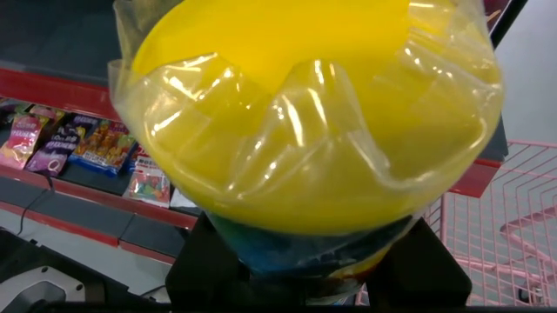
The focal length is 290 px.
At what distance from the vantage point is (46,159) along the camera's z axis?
2.587 feet

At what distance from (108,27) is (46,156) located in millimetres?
589

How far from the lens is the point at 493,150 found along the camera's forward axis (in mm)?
249

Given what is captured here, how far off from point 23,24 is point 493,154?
61.7cm

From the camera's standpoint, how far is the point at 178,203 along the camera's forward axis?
0.70 m

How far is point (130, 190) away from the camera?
723mm

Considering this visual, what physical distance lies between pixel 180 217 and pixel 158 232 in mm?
460

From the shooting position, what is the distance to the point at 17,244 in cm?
41.1

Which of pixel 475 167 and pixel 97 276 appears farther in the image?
pixel 97 276

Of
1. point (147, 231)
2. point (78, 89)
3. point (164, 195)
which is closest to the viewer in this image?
point (78, 89)

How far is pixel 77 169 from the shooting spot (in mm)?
771

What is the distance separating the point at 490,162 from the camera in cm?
24.6

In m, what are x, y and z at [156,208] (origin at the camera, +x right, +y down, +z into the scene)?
(-0.297, 0.127, 0.704)

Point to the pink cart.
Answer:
(513, 223)

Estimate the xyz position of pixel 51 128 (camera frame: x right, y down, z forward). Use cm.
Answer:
(-66.2, -8.4, 84.0)

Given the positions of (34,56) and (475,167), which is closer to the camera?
(475,167)

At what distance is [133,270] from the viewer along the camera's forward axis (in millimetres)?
1058

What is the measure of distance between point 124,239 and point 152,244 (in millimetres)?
117
